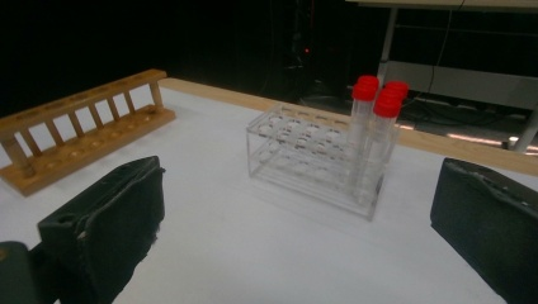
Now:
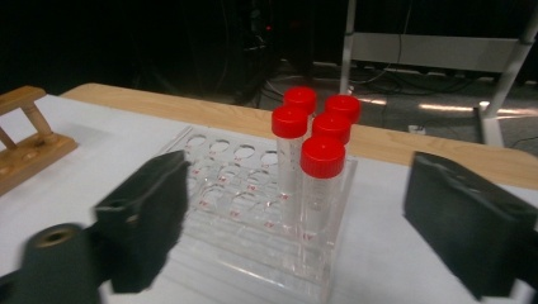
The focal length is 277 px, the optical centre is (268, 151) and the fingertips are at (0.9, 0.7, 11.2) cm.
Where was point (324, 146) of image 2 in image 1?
[389, 101]
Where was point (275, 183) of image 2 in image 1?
[337, 146]
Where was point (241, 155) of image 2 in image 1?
[311, 130]
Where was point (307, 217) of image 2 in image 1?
[371, 148]
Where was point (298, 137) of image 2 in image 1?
[369, 101]
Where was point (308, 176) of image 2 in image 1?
[376, 116]
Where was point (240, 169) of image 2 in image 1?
[310, 138]
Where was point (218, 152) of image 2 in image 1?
[293, 127]
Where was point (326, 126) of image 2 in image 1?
[388, 93]
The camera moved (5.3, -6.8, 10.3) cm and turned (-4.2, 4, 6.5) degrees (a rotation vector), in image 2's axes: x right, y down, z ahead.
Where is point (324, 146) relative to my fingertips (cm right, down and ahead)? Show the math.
Same point in image 1: (389, 101)
Lens distortion: small
Without the rotation = (389, 101) rotated by (4.2, -4, -6.5) degrees = (361, 69)
Shift in y = 69 - 146 = -77 px
Pixels from centre = 69 - 151 = -82 px
Depth = (focal length * move down - pixels from centre * move ahead) / shift = (277 * (-6.8) - (-82) * 10.3) / (-77) = (-1883.6 - (-844.6)) / (-77) = -1039 / (-77) = 13.5 cm
Right of the camera = (x - centre x) * depth / focal length = (324 - 268) * 13.5 / 277 = 2.7 cm
Down from the camera = (y - centre y) * depth / focal length = (146 - 151) * 13.5 / 277 = -0.2 cm
From the fingertips = (right, down, depth) - fingertips = (2.7, -0.2, 13.5) - (0.9, 0.7, 11.2) = (1.8, -0.9, 2.3) cm
Between the fingers? no
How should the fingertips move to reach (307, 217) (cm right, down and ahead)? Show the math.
Same point in image 1: (371, 148)
Lens distortion: small
Without the rotation = (371, 148) rotated by (4.2, -4, -6.5) degrees = (348, 118)
Shift in y = 118 - 217 = -99 px
Pixels from centre = 118 - 151 = -33 px
Depth = (focal length * move down - pixels from centre * move ahead) / shift = (277 * (-6.8) - (-33) * 10.3) / (-99) = (-1883.6 - (-339.9)) / (-99) = -1543.7 / (-99) = 15.6 cm
Right of the camera = (x - centre x) * depth / focal length = (307 - 268) * 15.6 / 277 = 2.2 cm
Down from the camera = (y - centre y) * depth / focal length = (217 - 151) * 15.6 / 277 = 3.7 cm
From the fingertips = (right, down, depth) - fingertips = (2.2, 3.7, 15.6) - (0.9, 0.7, 11.2) = (1.3, 3.0, 4.4) cm
Between the fingers? no
